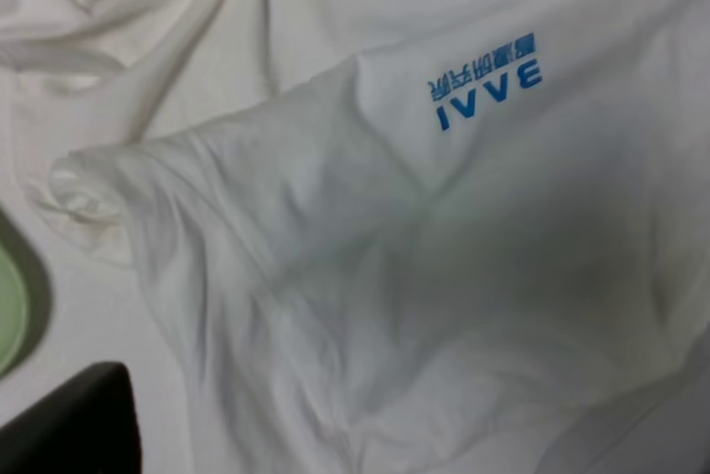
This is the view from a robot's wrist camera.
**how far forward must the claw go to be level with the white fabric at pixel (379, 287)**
around 189 millimeters

